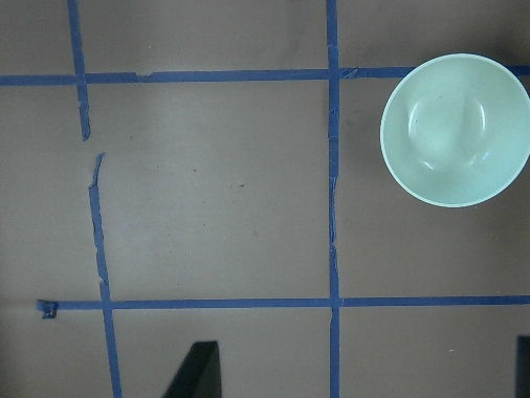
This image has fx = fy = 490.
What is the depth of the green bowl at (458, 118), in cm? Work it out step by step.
Real span ≈ 13.3 cm
Edge pixels: (457, 54), (457, 206)
Apparent span = 206 − 54 = 152 px
Distance = focal length × real span / apparent span = 490 × 13.3 / 152 = 42.9 cm
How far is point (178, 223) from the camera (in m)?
0.50
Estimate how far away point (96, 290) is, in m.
0.51
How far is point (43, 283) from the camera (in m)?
0.51
